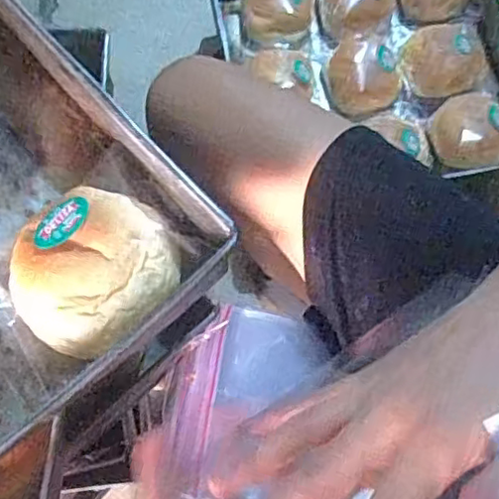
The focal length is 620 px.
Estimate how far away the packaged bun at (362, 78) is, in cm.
90.7
